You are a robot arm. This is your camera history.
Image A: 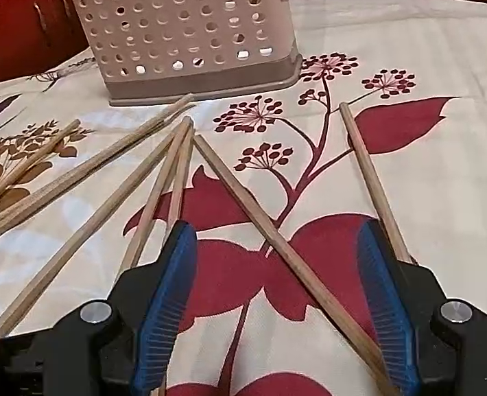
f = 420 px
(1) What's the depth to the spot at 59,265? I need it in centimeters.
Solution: approx. 23.0 cm
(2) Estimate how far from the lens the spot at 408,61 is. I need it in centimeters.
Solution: approx. 32.0 cm
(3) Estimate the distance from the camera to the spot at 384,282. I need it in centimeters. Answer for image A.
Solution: approx. 9.2 cm
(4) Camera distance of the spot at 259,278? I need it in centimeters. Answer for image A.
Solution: approx. 19.7 cm
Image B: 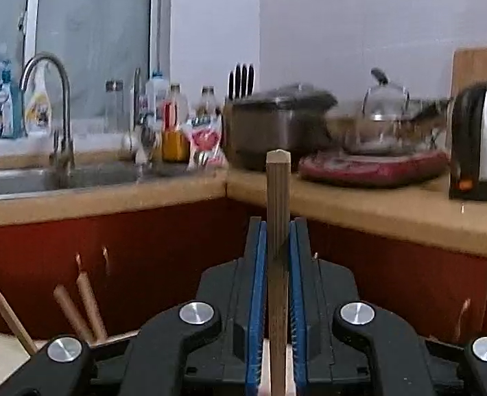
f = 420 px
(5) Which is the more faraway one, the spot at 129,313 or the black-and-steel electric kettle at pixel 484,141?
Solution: the spot at 129,313
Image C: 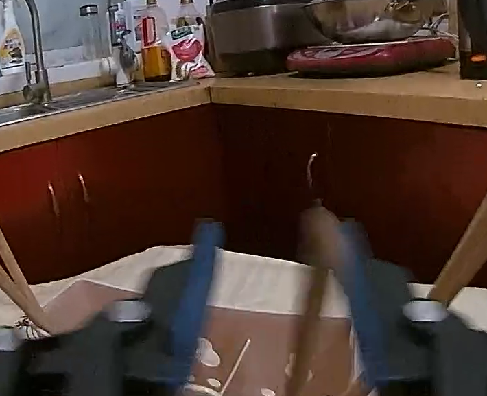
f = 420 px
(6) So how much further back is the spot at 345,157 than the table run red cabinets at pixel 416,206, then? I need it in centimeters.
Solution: approx. 9.3 cm
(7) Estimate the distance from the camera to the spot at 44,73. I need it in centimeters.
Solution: approx. 112.4 cm
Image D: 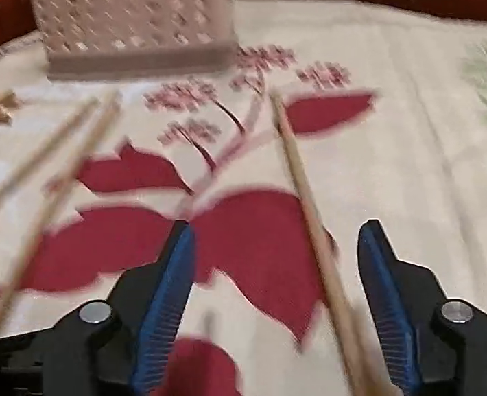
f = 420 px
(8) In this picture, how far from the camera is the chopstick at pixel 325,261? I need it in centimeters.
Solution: approx. 16.8 cm
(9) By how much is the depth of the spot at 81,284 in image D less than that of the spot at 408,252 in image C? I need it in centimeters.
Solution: 47.3 cm
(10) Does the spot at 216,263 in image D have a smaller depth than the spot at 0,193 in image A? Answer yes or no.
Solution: yes
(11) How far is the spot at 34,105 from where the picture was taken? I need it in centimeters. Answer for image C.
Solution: approx. 106.3 cm
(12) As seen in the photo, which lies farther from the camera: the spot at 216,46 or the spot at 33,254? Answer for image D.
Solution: the spot at 216,46
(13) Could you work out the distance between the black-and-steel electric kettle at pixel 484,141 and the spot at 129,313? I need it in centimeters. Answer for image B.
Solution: approx. 87.8 cm
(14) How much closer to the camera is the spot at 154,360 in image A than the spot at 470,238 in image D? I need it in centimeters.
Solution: 9.2 cm
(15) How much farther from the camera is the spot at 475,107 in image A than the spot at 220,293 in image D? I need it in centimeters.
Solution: 8.2 cm
